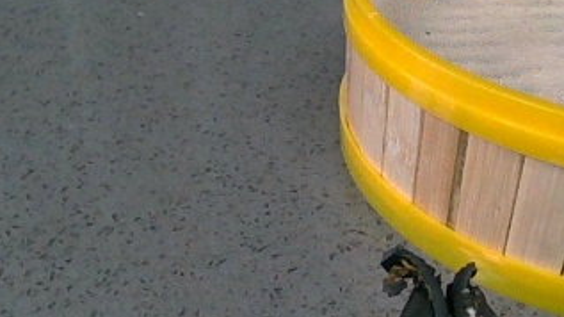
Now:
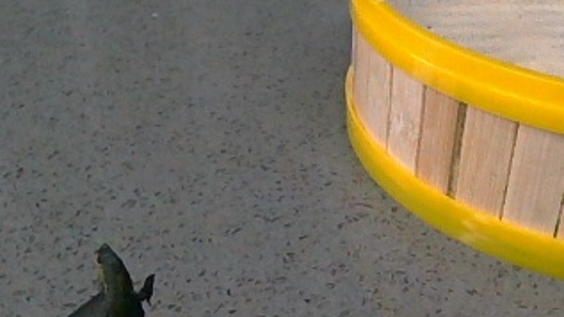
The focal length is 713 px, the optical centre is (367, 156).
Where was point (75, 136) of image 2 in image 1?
[51, 152]
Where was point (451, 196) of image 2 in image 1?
[450, 227]
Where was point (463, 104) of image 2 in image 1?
[464, 132]
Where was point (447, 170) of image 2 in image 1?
[447, 199]
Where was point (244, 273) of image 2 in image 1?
[228, 312]
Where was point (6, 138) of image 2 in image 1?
out of view
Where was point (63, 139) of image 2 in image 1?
[38, 156]
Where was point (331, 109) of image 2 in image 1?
[324, 121]
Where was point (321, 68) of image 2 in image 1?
[314, 74]
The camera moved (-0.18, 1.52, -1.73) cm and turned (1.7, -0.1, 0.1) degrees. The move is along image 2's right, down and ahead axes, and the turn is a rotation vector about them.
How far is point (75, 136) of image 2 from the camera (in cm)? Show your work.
Match in image 1: (51, 152)
Lens distortion: small
Corrected for the turn = (51, 152) rotated by (-1.7, 0.1, -0.1) degrees = (52, 174)
Disparity in y = 174 - 136 = 38 px
Pixels from centre = 174 - 156 = 18 px
Depth = (focal length * move down - pixels from centre * move ahead) / disparity = (713 * 1.52 - 18 * (-1.73)) / 38 = (1083.76 - (-31.14)) / 38 = 1114.9 / 38 = 29.3 cm
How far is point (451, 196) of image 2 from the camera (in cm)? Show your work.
Match in image 1: (450, 227)
Lens distortion: small
Corrected for the turn = (450, 227) rotated by (-1.7, 0.1, -0.1) degrees = (452, 248)
Disparity in y = 248 - 196 = 52 px
Pixels from centre = 248 - 156 = 92 px
Depth = (focal length * move down - pixels from centre * move ahead) / disparity = (713 * 1.52 - 92 * (-1.73)) / 52 = (1083.76 - (-159.16)) / 52 = 1242.92 / 52 = 23.9 cm
